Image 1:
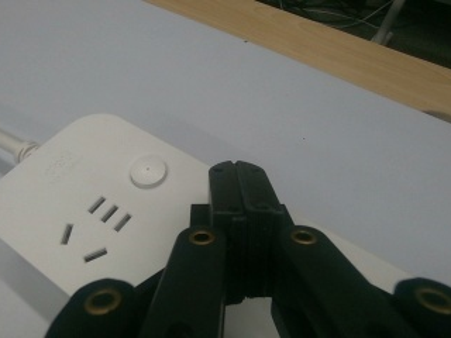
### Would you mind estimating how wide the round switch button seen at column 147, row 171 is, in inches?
0.5 inches.

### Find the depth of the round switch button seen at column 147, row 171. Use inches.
4.7 inches.

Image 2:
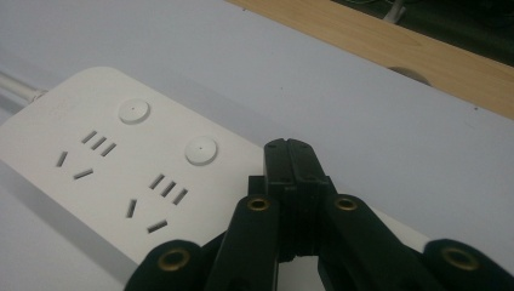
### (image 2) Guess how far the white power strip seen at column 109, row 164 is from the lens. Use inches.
4.5 inches.

